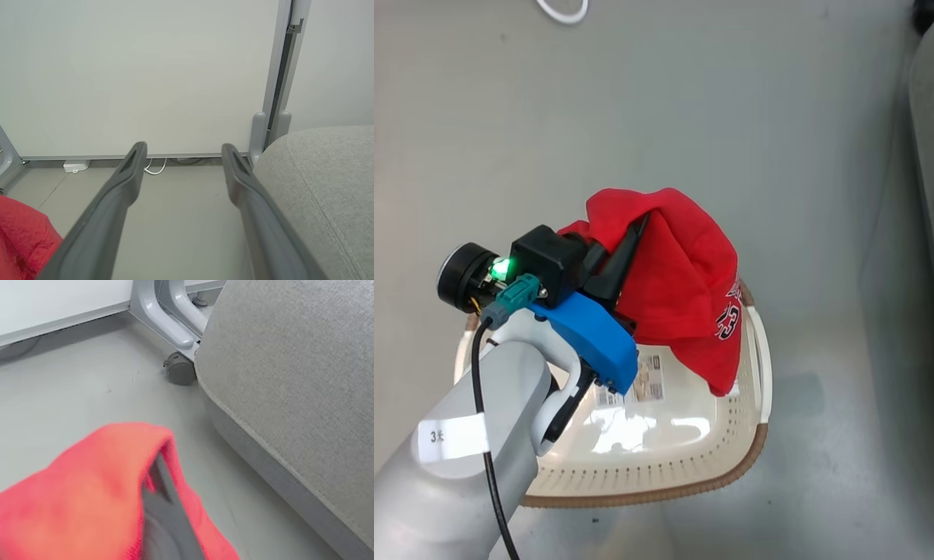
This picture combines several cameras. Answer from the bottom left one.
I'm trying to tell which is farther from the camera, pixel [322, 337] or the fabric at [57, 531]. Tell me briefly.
For pixel [322, 337] versus the fabric at [57, 531], the deeper object is pixel [322, 337].
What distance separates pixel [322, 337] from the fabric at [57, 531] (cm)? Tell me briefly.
The Euclidean distance from pixel [322, 337] to the fabric at [57, 531] measures 37.1 cm.
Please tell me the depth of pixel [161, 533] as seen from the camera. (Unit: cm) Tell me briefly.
Pixel [161, 533] lies at roughly 7.5 cm from the camera.
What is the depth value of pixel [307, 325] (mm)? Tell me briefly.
Pixel [307, 325] lies at roughly 402 mm from the camera.
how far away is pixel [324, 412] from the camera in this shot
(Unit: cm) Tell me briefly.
The range from the camera to pixel [324, 412] is 41.5 cm.
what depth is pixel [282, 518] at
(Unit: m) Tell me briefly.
In camera coordinates, pixel [282, 518] has a depth of 0.577 m.
